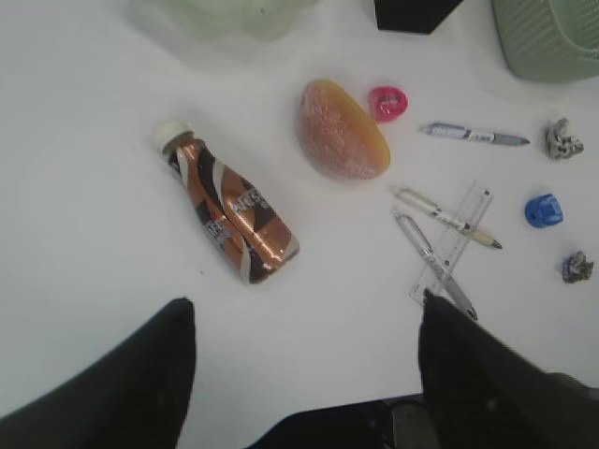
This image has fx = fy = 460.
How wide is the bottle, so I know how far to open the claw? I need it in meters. 0.052
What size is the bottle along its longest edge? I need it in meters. 0.159
